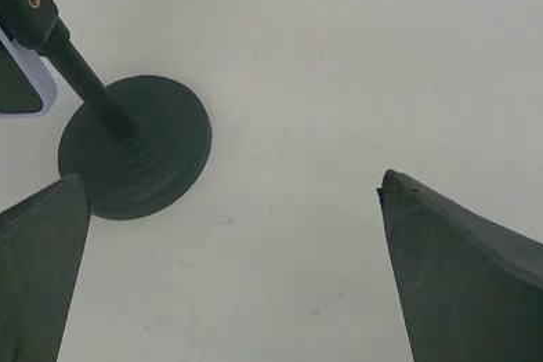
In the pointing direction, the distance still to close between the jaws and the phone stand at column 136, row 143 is 0.143 metres.
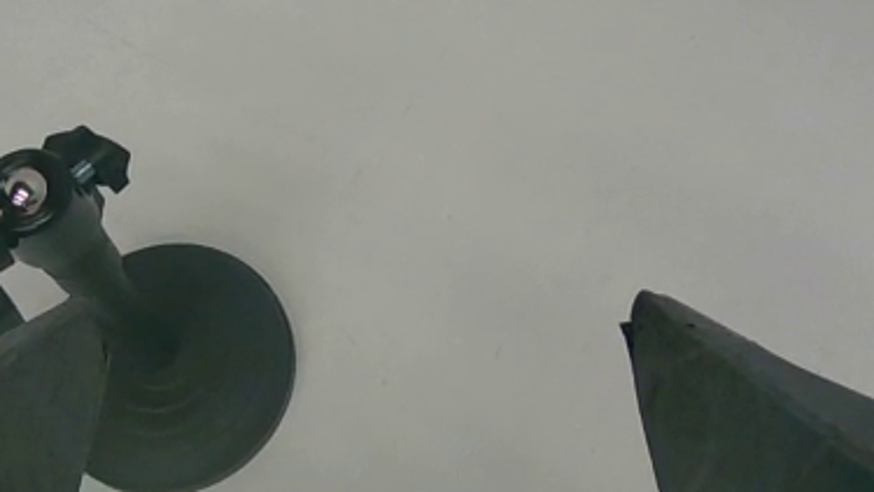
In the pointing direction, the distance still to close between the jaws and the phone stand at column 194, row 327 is 0.134 metres.
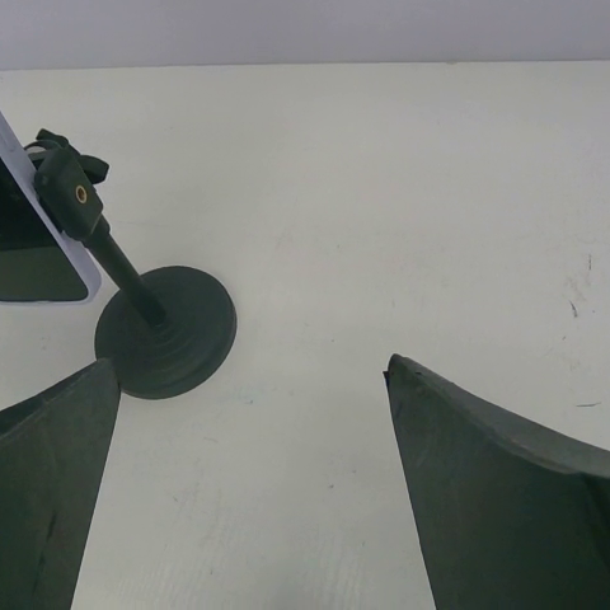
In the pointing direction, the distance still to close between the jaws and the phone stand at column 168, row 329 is 0.143 metres.
